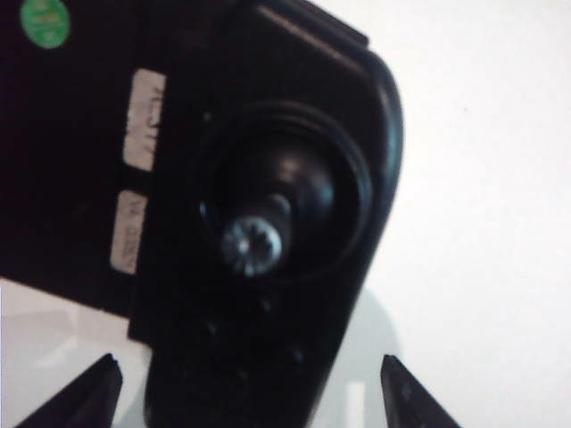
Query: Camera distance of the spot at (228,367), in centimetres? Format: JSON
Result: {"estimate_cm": 8.9}
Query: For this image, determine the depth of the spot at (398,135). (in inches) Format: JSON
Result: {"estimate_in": 2.9}
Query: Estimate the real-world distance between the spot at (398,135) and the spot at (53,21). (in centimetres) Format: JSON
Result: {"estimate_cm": 7.5}
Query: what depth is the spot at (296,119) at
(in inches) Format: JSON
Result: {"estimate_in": 2.9}
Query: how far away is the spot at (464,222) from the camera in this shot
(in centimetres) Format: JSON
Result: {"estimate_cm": 11.3}
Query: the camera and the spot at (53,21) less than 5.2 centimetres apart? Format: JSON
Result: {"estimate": false}
